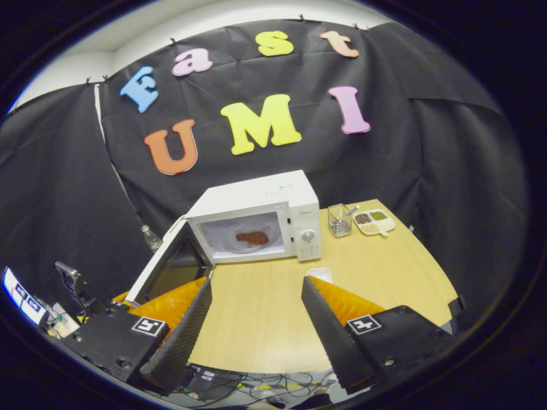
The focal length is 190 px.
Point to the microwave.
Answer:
(258, 219)

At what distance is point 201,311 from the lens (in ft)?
0.339

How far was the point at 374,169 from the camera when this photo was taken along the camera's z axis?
34.91 inches

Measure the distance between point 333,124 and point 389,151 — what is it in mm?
363

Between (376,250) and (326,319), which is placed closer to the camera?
(326,319)

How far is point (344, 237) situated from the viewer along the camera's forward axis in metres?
0.676

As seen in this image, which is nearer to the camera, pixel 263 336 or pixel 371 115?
pixel 263 336

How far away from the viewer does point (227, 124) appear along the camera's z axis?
843 mm

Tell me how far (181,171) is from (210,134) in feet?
0.929

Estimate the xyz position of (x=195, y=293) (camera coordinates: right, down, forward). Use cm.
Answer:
(-5.7, 7.6, 11.3)

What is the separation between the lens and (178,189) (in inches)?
37.38

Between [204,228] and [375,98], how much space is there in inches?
43.63

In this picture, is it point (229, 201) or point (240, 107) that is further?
point (240, 107)

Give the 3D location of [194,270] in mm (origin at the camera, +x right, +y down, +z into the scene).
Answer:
(-258, 248, 525)

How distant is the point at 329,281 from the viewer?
47.3 cm

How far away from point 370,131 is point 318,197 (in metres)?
0.515

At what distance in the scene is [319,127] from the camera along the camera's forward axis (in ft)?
2.725

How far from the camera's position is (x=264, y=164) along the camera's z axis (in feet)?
3.045
